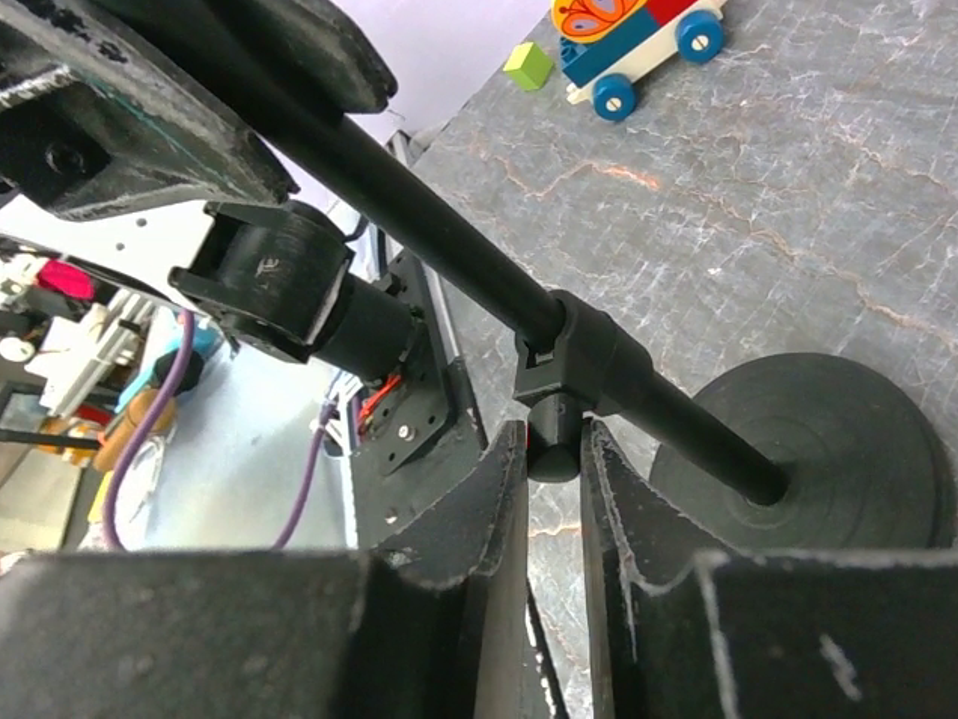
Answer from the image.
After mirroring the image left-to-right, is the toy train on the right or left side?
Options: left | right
left
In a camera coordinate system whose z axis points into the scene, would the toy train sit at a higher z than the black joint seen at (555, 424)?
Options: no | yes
yes
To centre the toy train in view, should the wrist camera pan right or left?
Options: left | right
right
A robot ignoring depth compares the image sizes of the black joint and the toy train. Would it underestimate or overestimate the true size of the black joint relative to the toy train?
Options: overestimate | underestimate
overestimate
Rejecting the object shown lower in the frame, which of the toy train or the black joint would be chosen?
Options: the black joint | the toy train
the toy train
